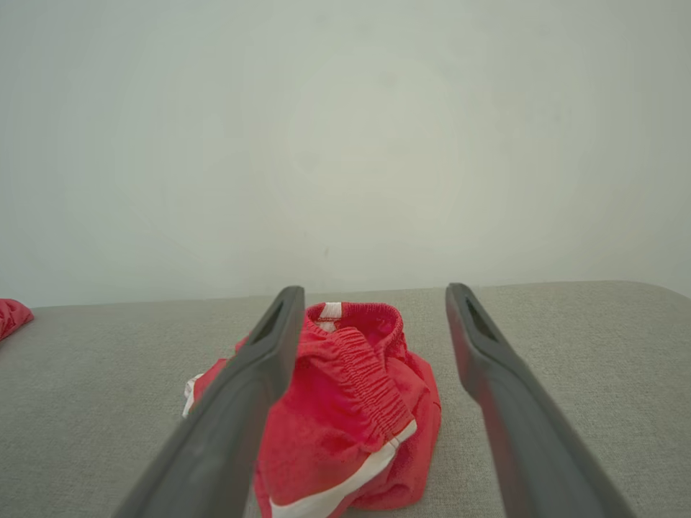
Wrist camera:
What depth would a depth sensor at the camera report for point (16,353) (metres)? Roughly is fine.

About 0.43 m.

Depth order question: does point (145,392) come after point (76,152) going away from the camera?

No.

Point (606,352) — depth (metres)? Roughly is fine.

About 0.29 m.

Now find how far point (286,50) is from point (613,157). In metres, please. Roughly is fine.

About 0.54 m.

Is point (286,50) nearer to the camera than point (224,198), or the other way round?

Point (286,50).

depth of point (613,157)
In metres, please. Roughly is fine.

About 0.53 m.

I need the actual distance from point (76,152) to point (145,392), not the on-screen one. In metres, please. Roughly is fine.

About 0.55 m.

